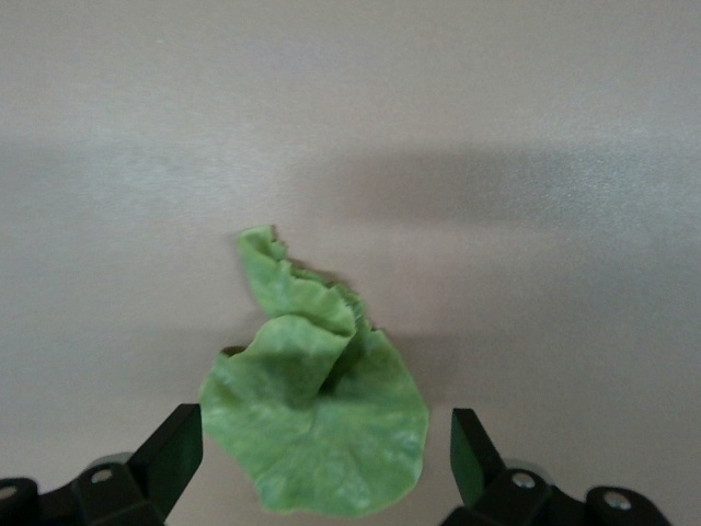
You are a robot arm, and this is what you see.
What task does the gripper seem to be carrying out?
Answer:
It seems to be getting ready to pick up the leaf, or to have just put it down.
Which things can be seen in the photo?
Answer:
A green leaf, two black gripper fingers, a greyish surface
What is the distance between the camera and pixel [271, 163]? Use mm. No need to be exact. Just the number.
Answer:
188
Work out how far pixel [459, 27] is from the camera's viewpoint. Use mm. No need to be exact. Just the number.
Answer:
176
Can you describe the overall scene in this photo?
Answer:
A crinkled green leaf, which looks like lettuce, lies on a plain, slightly shiny greyish surface. Two black gripper fingers with visible screws reach in from the lower left and lower right corners.
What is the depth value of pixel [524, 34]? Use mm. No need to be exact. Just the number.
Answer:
176
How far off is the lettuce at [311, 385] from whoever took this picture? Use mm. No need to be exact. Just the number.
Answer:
196
